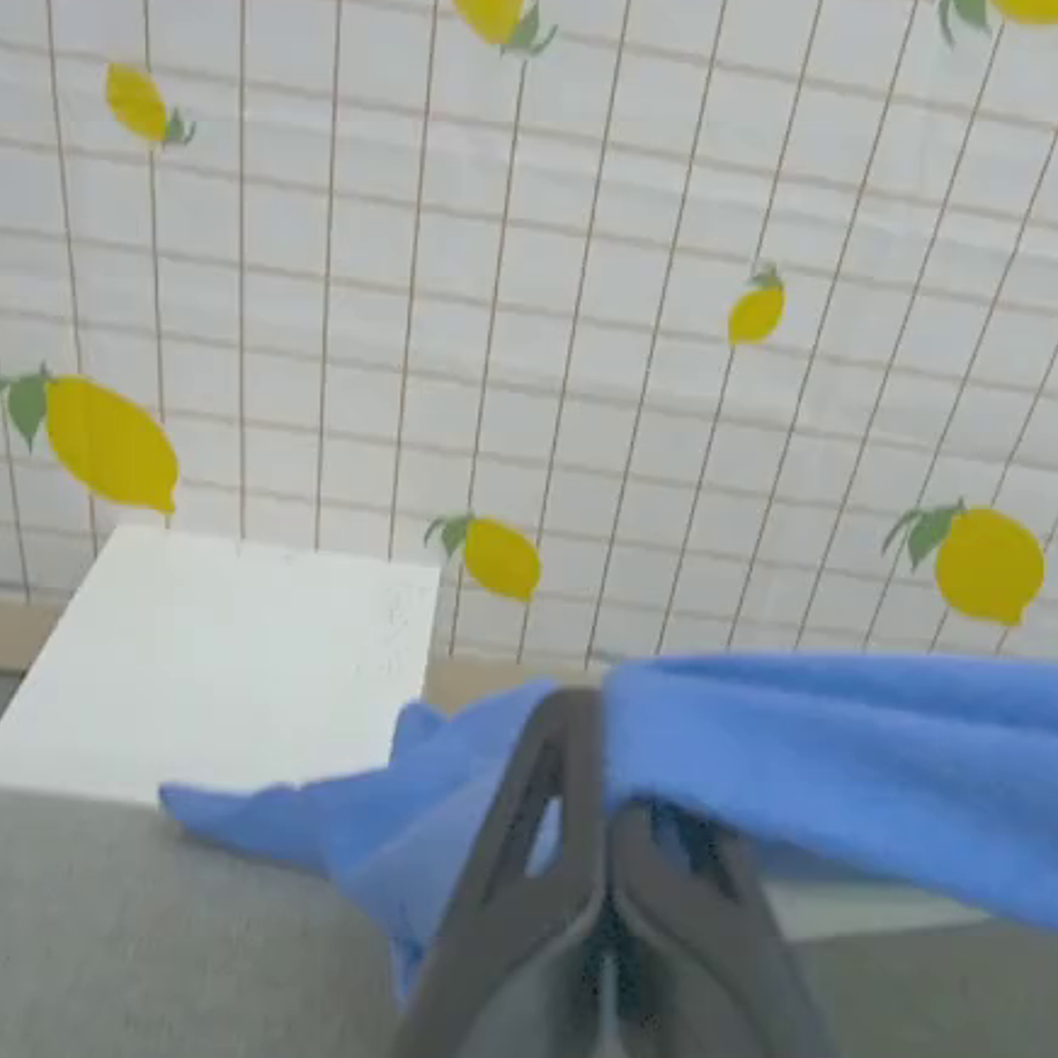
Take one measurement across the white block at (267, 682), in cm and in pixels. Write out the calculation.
Physical size ≈ 21.6 cm
Opposite edges: (43, 650), (408, 702)
Size in the image = √((408 − 43)² + (702 − 650)²) = 369 px
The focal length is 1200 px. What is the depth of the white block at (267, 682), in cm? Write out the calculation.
Depth = focal length × physical size / size in the image = 1200 × 21.6 / 369 = 70.2 cm
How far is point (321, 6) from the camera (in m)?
0.62
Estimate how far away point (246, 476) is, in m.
0.79
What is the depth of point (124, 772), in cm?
63.1
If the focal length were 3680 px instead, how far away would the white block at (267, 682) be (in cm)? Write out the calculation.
Depth = focal length × physical size / size in the image = 3680 × 21.6 / 369 = 215.4 cm
